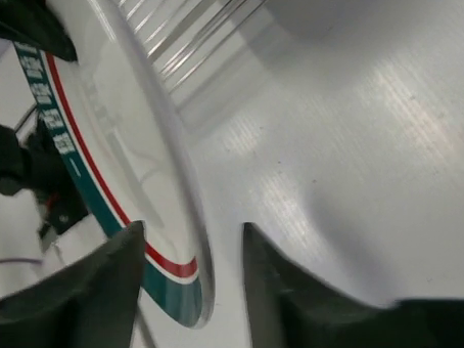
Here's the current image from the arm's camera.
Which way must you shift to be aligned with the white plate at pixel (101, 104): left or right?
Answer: left
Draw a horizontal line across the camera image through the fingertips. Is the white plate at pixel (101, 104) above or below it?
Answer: above
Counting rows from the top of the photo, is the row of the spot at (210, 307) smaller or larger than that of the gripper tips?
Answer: larger
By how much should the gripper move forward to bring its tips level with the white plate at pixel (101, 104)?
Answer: 7.8 centimeters
